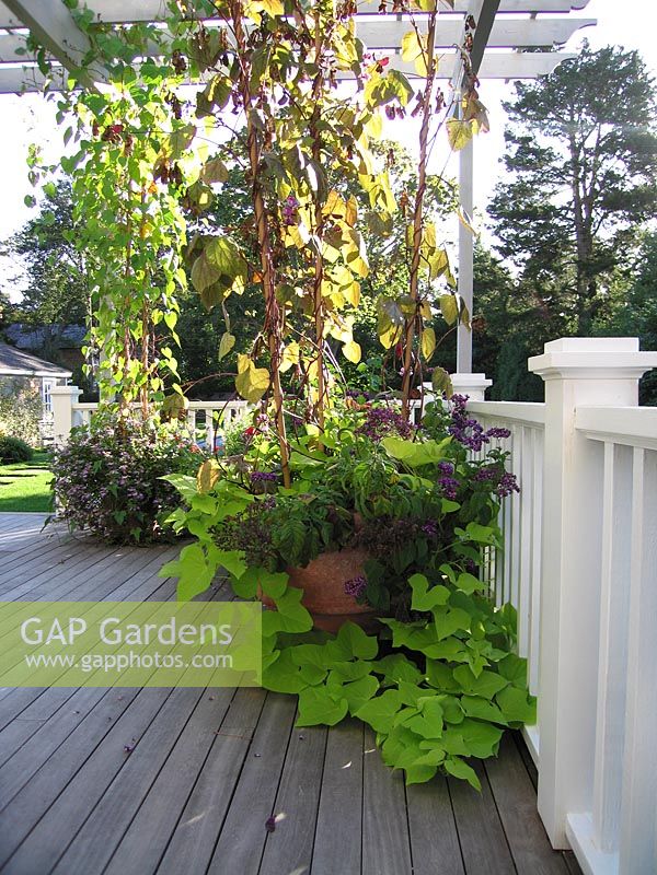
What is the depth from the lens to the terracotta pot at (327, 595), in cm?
221.5
